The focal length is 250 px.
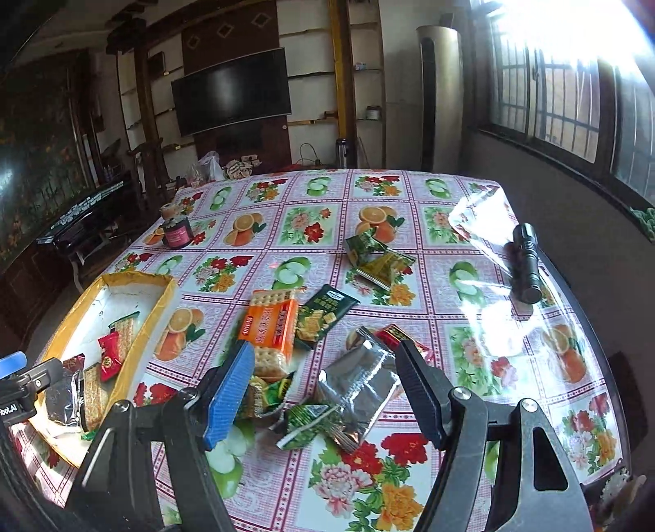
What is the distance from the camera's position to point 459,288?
11.83 inches

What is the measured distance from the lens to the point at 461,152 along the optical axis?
164.9 centimetres

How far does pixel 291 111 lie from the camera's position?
188.8 centimetres

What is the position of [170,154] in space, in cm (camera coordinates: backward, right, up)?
(-224.9, -176.8, 140.3)

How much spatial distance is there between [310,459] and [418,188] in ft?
1.555

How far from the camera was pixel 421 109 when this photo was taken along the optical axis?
5.318 feet

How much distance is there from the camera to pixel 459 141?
1.592 meters

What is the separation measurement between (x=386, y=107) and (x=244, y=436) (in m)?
2.260

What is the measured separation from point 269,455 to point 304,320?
14.6 centimetres

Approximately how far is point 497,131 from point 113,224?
9.444ft

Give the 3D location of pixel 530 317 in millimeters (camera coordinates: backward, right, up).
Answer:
(-245, 269, -53)

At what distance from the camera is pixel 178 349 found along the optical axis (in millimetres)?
255

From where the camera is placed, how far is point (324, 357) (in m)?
0.244

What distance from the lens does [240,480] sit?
0.478ft

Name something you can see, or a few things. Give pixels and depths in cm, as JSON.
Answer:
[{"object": "dark jar", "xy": [177, 230], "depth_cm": 42.1}, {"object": "black flashlight", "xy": [525, 261], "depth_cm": 28.3}, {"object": "dark green packet", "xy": [324, 314], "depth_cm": 27.4}, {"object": "silver packet", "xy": [360, 382], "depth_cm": 19.5}, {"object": "orange cracker pack", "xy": [270, 329], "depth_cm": 24.3}, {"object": "yellow-rimmed box", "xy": [162, 303], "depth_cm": 27.5}]

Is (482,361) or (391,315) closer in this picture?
(482,361)

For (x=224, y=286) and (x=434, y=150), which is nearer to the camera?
(x=224, y=286)

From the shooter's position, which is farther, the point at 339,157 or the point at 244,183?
the point at 339,157
